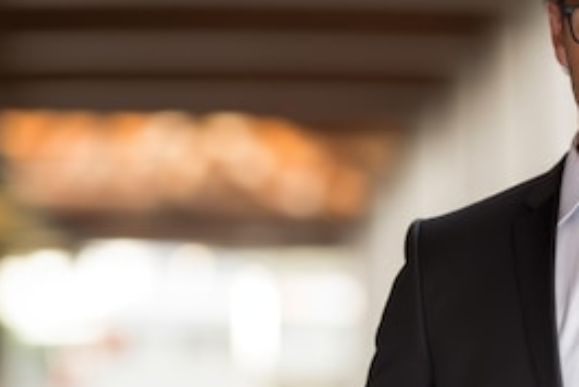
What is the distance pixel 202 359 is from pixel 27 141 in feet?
51.7

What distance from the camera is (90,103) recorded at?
2432 cm

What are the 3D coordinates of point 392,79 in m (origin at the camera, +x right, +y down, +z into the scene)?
(1.15, -1.27, 23.45)

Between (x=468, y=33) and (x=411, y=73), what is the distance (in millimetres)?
2273

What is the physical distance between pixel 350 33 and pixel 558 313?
1785cm

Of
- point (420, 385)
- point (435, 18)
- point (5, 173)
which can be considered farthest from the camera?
point (5, 173)

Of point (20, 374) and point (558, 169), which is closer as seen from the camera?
point (558, 169)

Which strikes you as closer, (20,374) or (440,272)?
(440,272)

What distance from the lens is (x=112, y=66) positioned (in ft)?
73.8

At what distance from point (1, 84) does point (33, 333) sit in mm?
15395

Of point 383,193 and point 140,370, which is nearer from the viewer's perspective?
point 383,193

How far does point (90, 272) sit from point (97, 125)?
12.3 metres

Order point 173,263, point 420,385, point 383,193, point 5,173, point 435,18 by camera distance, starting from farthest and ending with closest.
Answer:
point 173,263 > point 383,193 > point 5,173 > point 435,18 > point 420,385

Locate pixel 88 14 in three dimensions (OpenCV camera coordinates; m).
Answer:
(-1.91, -1.71, 20.14)

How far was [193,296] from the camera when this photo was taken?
43758 mm

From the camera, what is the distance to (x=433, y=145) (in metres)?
25.1

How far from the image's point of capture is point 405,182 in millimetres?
29192

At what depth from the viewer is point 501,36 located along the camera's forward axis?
65.1 feet

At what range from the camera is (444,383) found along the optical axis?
2.56m

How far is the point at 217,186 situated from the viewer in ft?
112

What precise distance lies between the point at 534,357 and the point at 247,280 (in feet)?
135

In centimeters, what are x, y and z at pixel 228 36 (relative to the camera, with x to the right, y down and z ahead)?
(-60, -155, 2074)

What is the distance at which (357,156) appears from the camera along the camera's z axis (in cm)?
3063
